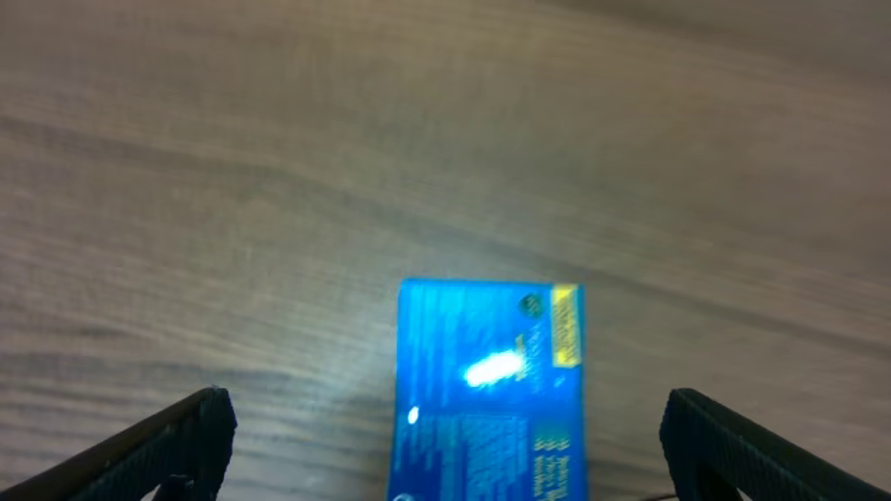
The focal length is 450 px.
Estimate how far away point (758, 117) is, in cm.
26.4
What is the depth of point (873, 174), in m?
0.256
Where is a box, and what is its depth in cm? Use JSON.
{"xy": [490, 343], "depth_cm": 19.4}
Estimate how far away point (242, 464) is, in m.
0.204
